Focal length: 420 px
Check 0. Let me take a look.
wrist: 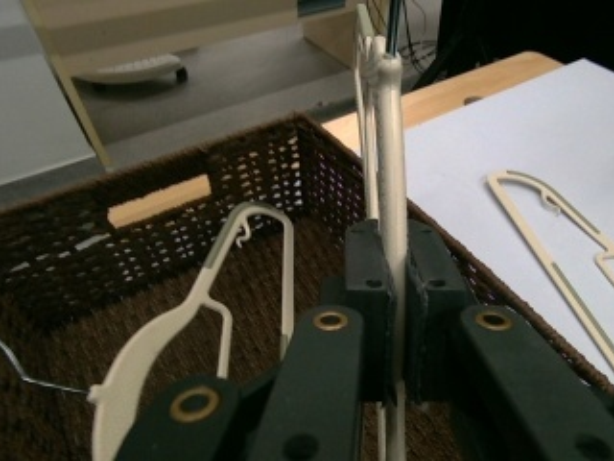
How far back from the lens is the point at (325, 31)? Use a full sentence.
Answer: The point at (325, 31) has a depth from the camera of 202.3 centimetres.
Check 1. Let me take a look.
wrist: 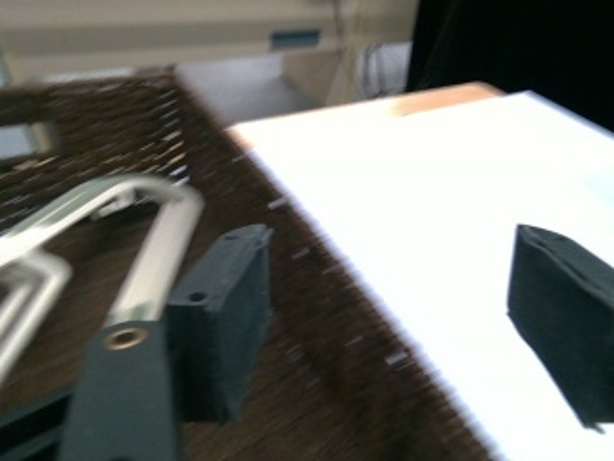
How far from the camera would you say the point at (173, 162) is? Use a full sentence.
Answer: The point at (173, 162) lies at roughly 37.7 centimetres from the camera.
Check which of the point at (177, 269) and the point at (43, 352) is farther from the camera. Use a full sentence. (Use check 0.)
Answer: Comparing the point at (43, 352) and the point at (177, 269), the more distant object is the point at (177, 269).
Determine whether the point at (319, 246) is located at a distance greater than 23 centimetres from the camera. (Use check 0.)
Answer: Yep
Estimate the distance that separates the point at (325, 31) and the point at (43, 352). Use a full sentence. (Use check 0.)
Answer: A string stretched from the point at (325, 31) to the point at (43, 352) would measure 202.1 centimetres.
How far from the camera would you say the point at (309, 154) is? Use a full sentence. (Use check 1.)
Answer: From the lens, the point at (309, 154) is about 48.6 centimetres away.
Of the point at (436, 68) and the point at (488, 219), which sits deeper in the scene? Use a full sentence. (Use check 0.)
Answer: As for the point at (436, 68) and the point at (488, 219), the farther away is the point at (436, 68).
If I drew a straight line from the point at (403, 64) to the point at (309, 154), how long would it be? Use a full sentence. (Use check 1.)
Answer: Taking depth into account, the point at (403, 64) and the point at (309, 154) are 189.3 centimetres apart.
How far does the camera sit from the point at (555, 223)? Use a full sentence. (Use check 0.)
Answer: The distance between the lens and the point at (555, 223) is 42.3 centimetres.
